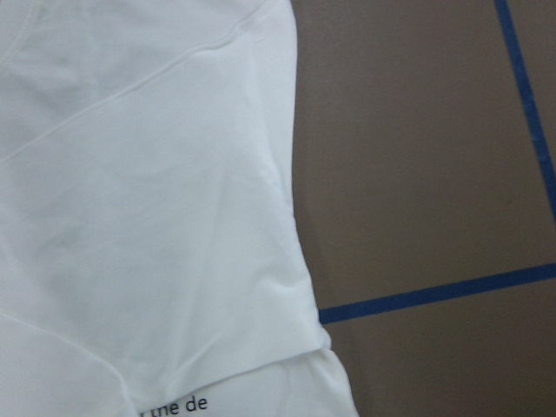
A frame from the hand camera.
[request] From where this photo was taken, how far away is pixel (x=148, y=153)? (in cm)
[reply] 27.7 cm
[request] What's the camera depth reading for pixel (x=7, y=169)? (in cm)
[reply] 27.1 cm
[request] 19 cm: is pixel (x=114, y=157) farther than that from the camera? (yes/no)
[reply] yes
[request] What distance separates pixel (x=407, y=168) from pixel (x=148, y=153)? (in cm)
[reply] 18.1 cm
